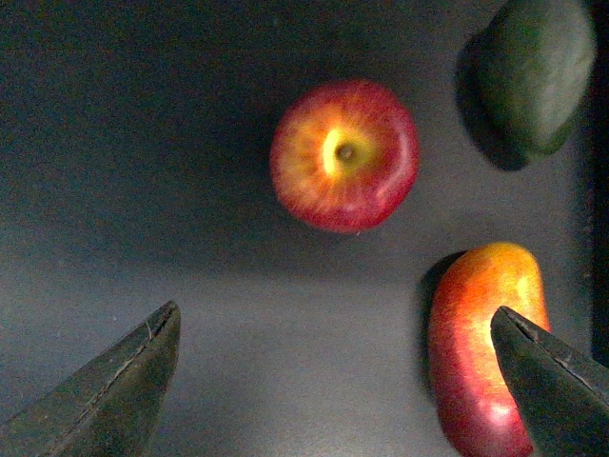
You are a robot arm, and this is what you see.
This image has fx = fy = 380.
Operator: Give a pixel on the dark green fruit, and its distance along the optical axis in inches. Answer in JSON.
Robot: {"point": [538, 77], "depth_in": 8}
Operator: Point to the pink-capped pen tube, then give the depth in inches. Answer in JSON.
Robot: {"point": null, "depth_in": null}
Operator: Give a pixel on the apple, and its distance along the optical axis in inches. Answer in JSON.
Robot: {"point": [344, 155], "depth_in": 7}
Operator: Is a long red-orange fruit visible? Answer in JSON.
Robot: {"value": true}
